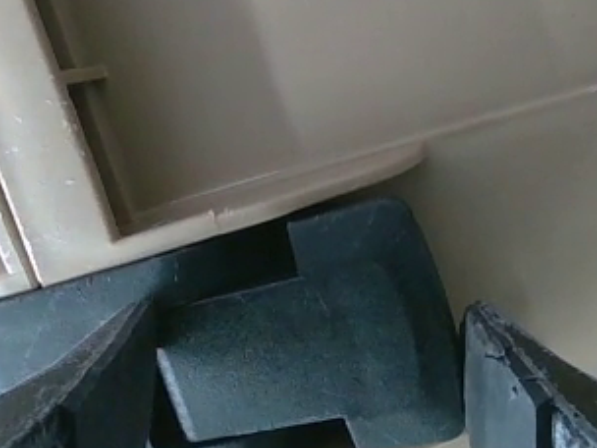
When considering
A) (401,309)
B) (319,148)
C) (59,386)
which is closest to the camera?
(59,386)

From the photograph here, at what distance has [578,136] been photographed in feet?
0.493

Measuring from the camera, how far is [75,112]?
0.144 metres

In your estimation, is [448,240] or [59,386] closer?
[59,386]

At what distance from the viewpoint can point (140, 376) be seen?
0.435ft

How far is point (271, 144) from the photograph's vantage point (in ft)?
0.523

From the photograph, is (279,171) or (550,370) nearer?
(550,370)

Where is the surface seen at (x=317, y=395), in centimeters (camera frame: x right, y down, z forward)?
(0.4, 3.2, 14.3)

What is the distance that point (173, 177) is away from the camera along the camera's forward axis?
0.163 metres

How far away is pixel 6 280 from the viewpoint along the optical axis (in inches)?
5.90

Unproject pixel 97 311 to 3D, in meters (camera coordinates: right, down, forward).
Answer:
(-0.038, 0.017, 0.147)

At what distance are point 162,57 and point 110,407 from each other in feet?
0.249

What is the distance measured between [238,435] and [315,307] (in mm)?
31

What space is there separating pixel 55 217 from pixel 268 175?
43 mm

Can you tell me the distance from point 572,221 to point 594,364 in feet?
0.101

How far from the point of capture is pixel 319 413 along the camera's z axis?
0.470 ft

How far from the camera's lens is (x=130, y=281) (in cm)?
14.5

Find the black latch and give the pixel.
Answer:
[340, 276]
